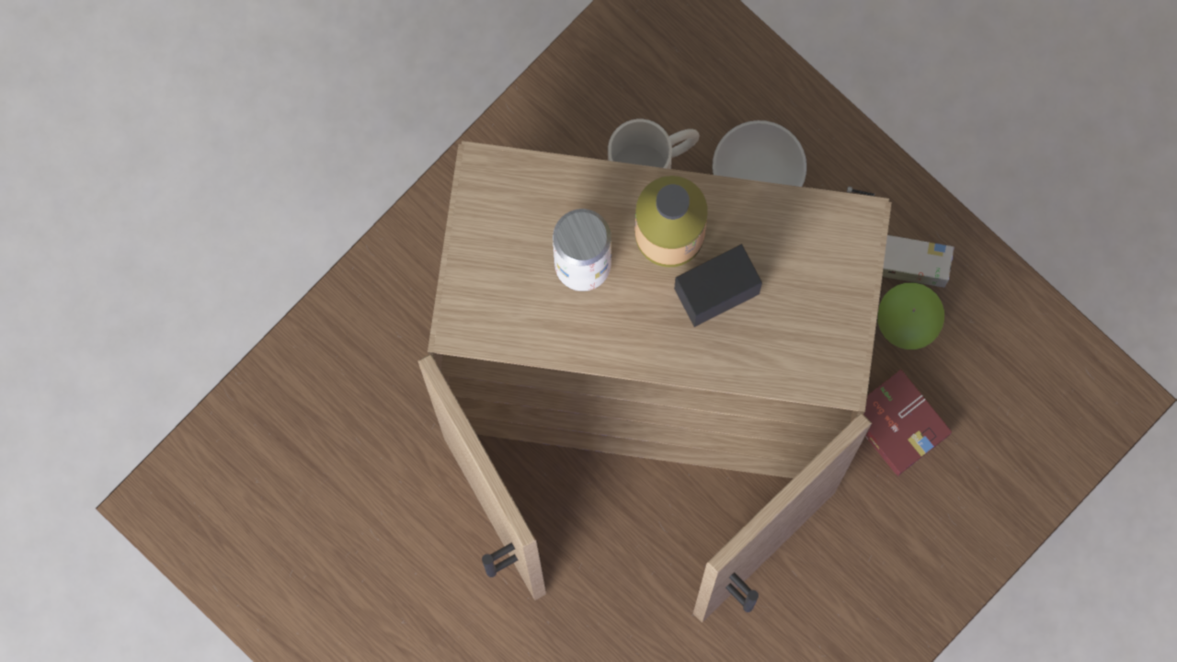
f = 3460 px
Is the bowl near <760, 154> nearer the camera than the box near <717, 285> is?
No
The box near <717, 285> from the can near <582, 249>, distance, in m? Just the number.
0.14
How long would a straight line from the spot at <113, 515> to the bowl near <760, 154> be, in m? Just the number.
0.82
Let me know the depth of the spot at <974, 630>. Use m. Just the number.
4.69
What's the 3D distance the spot at <491, 487> to the spot at <656, 158>, in m? Just the number.
0.71
What distance is the spot at <491, 487> from the camera at, in m? Just the number.
3.24
Along the viewing direction, how far away is the can near <582, 249>, in m? Just the number.
3.14
